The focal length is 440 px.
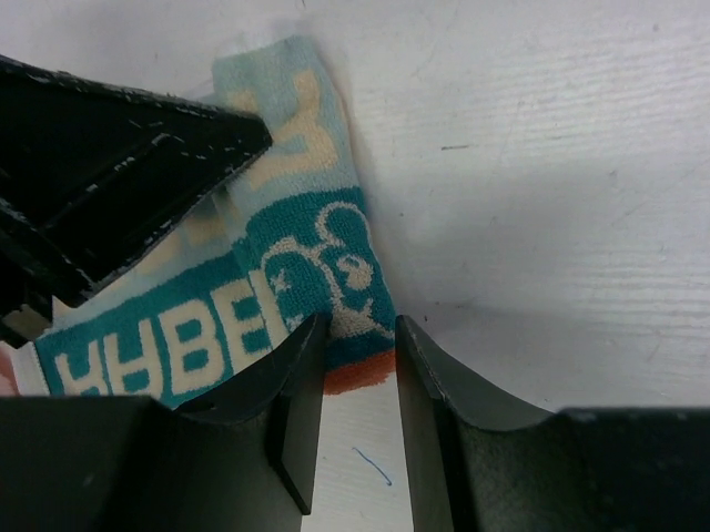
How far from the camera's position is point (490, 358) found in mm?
169

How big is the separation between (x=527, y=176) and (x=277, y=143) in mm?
91

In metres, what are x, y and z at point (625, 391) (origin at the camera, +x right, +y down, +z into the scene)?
(0.092, 0.042, 0.152)

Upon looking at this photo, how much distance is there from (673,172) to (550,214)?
1.46 inches

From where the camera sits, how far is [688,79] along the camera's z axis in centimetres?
12.6

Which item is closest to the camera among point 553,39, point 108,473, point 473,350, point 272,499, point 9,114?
point 108,473

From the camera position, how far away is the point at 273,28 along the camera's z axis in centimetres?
17.4

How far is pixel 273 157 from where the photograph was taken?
0.16 metres

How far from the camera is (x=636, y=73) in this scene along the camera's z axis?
131 millimetres

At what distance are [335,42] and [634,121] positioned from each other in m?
0.11

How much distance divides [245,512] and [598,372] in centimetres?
13.6

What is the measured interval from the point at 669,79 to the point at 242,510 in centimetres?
15.6

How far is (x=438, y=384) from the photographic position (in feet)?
0.28

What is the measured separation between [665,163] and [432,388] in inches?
4.30

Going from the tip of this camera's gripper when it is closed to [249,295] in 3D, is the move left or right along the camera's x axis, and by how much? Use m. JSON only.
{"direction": "left", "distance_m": 0.048}

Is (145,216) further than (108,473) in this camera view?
Yes

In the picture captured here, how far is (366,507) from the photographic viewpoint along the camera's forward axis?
209 mm

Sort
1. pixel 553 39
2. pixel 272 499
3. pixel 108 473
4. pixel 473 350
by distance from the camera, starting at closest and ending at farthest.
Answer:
pixel 108 473 < pixel 272 499 < pixel 553 39 < pixel 473 350

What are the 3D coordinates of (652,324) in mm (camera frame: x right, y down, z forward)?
(96, 17, 144)

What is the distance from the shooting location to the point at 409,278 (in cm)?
17.5

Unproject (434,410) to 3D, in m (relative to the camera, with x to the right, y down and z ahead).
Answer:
(0.012, 0.023, 0.072)

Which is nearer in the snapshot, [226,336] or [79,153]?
[79,153]

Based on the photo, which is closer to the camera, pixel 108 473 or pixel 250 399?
pixel 108 473

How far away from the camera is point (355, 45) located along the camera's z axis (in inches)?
6.41

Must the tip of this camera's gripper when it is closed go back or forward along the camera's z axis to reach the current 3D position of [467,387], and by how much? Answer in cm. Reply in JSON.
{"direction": "back", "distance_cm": 6.5}

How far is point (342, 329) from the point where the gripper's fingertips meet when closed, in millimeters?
11

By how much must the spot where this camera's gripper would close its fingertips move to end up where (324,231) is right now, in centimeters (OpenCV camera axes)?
(-1.3, -3.3, 0.9)
